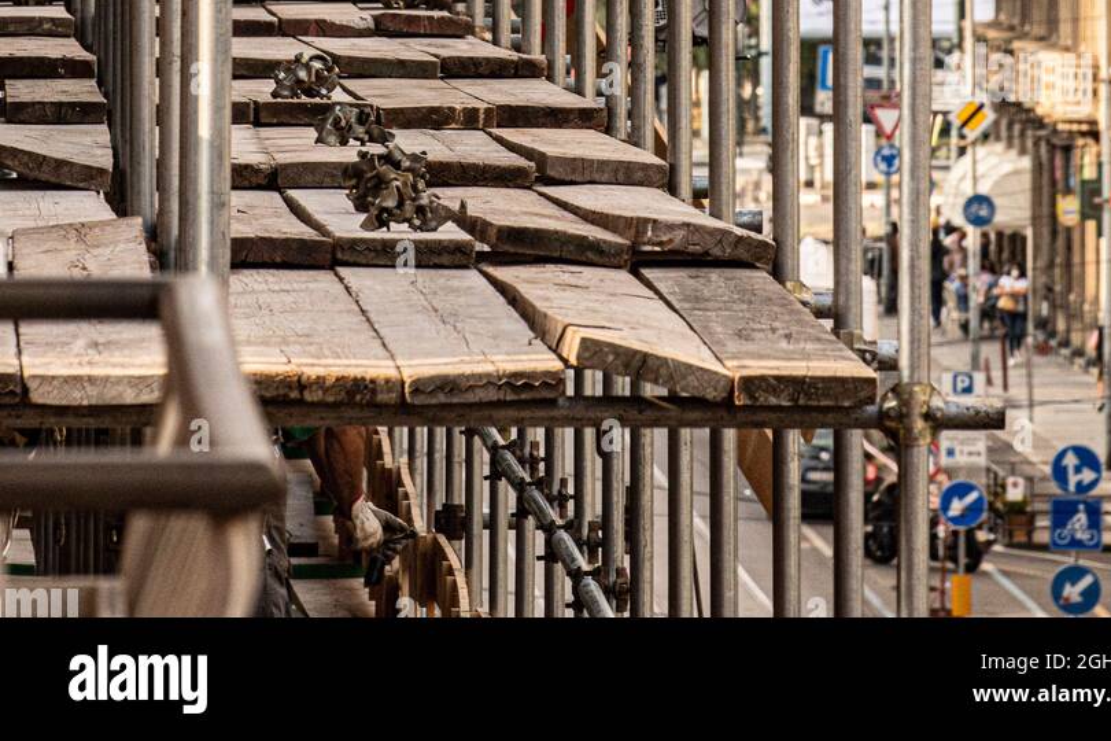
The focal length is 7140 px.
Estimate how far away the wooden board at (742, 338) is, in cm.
1142.5
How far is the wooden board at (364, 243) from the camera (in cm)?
1221.2
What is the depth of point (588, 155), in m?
14.19
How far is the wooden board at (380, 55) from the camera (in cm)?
1654.8
